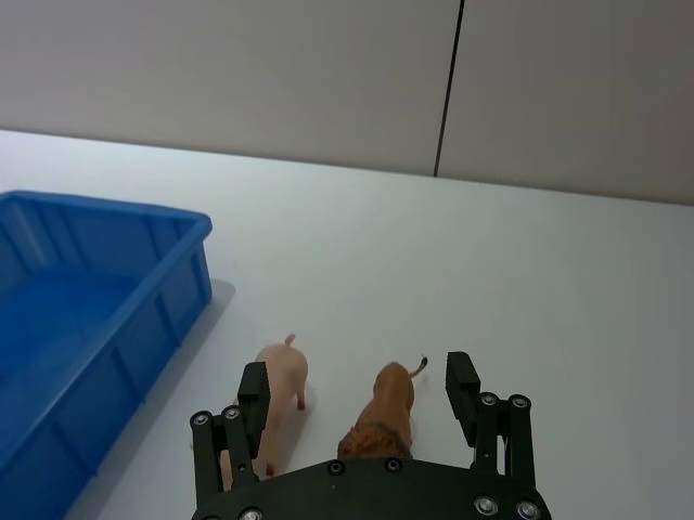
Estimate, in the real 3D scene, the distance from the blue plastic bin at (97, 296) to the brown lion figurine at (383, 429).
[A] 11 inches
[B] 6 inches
[A]
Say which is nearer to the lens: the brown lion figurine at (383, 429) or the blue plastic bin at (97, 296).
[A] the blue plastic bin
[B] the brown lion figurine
[B]
